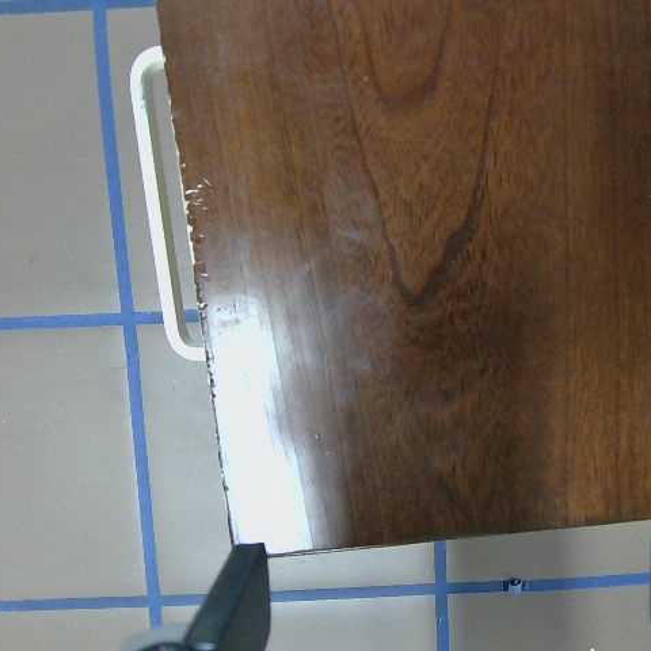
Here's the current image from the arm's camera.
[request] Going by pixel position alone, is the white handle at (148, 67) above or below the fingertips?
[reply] Above
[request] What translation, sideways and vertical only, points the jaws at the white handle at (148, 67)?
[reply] Left by 15.0 centimetres; up by 17.5 centimetres
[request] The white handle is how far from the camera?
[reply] 33.2 centimetres
